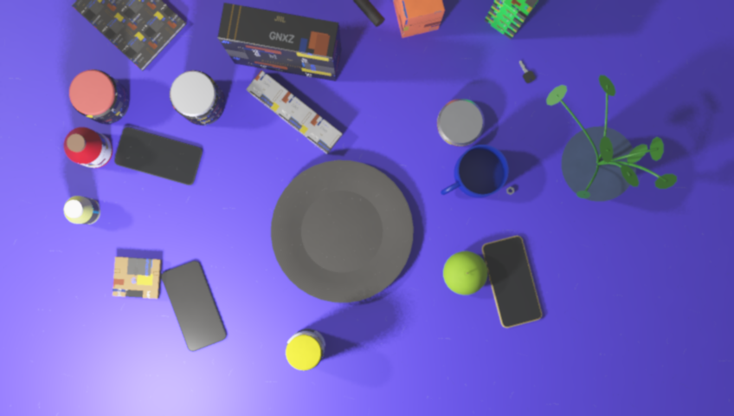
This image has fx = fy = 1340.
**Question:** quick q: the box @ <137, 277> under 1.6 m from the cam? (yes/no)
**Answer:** no

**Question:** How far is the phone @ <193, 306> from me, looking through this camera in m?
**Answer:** 2.44 m

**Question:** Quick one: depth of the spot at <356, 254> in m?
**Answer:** 2.45 m

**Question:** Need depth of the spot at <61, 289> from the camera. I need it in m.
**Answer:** 2.45 m

